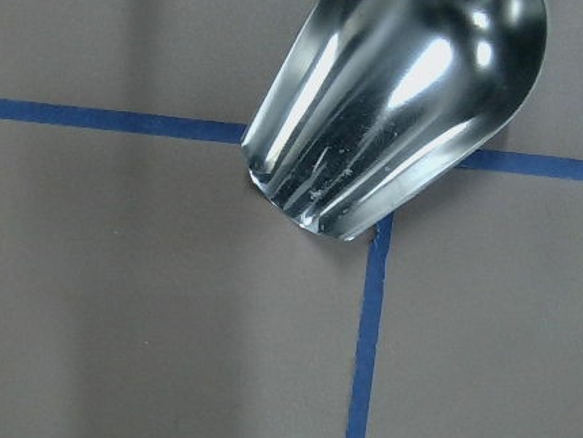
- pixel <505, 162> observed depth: 31.5 centimeters
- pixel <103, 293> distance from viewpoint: 32.7 centimeters
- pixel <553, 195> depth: 31.5 centimeters
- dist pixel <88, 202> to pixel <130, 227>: 2.5 centimeters
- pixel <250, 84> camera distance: 31.9 centimeters
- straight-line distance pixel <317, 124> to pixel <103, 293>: 14.2 centimeters
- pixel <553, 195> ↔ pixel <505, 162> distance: 3.0 centimeters
